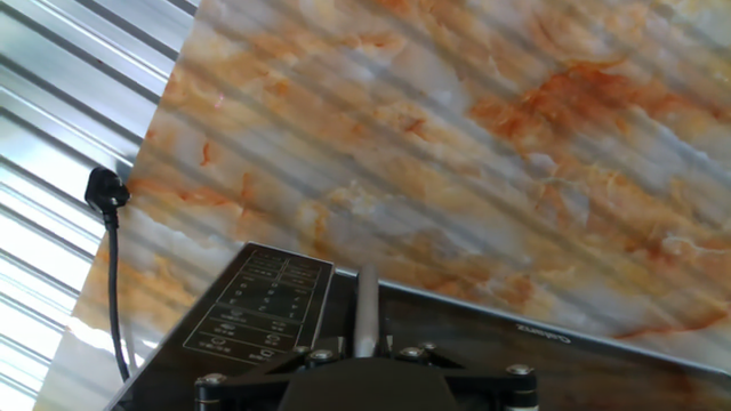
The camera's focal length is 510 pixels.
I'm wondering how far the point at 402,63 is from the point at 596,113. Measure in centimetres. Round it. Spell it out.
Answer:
Seventeen centimetres
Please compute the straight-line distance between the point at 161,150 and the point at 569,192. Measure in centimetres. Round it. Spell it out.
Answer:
Thirty-six centimetres
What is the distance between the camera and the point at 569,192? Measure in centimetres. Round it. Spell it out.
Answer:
Forty-six centimetres
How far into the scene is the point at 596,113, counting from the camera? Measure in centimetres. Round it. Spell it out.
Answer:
Forty-four centimetres
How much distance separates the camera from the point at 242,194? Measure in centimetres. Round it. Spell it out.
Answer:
Forty-six centimetres
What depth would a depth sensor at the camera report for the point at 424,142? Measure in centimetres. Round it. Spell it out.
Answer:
Forty-five centimetres
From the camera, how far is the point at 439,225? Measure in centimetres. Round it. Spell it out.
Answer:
Forty-seven centimetres
